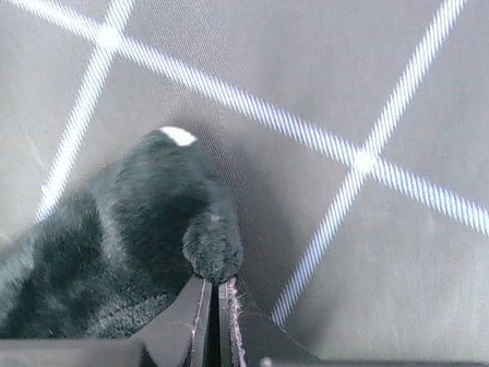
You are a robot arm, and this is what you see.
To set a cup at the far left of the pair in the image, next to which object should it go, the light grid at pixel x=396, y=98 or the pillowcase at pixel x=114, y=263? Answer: The pillowcase.
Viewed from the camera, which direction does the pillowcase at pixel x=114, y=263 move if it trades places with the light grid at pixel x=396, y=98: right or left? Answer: Right.
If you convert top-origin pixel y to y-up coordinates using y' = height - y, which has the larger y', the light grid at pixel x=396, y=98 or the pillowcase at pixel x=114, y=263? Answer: The light grid.
